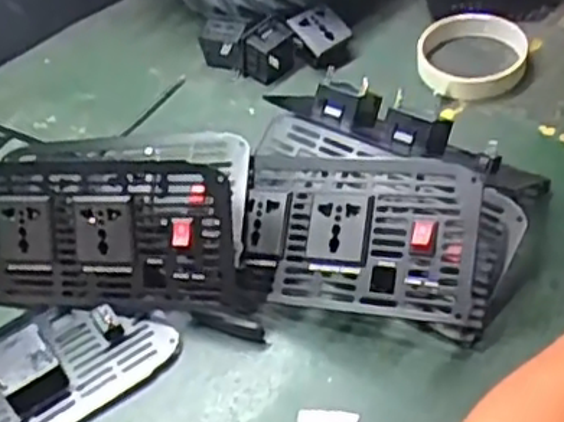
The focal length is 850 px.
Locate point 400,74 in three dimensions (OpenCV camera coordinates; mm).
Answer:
(97, -112, 690)

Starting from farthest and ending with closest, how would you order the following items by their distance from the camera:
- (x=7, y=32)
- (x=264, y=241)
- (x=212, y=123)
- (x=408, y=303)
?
(x=7, y=32)
(x=212, y=123)
(x=264, y=241)
(x=408, y=303)

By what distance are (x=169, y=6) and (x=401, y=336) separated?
0.372 metres

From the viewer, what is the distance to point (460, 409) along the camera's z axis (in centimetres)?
46.9

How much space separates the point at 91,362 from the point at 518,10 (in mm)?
446

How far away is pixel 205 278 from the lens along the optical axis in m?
0.508

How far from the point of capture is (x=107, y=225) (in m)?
0.518

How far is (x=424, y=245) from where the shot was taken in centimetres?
46.8

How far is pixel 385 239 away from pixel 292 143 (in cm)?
12.1

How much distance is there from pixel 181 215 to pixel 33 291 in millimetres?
119

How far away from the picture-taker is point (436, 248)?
468 mm

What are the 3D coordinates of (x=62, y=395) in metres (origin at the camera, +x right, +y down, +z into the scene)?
(-0.127, 0.107, 0.496)

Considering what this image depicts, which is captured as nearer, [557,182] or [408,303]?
[408,303]

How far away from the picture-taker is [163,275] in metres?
0.516

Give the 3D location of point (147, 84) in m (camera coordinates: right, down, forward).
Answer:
(-0.110, -0.104, 0.701)

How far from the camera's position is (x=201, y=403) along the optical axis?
48.7 cm

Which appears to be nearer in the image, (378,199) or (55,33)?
(378,199)

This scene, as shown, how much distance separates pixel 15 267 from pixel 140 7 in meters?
0.290

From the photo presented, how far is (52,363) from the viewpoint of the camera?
48.9 cm

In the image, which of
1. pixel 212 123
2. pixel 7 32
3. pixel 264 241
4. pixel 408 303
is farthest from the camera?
pixel 7 32

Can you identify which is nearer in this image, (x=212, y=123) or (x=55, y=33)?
(x=212, y=123)

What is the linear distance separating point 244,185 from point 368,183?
84mm

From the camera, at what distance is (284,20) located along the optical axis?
0.666 meters
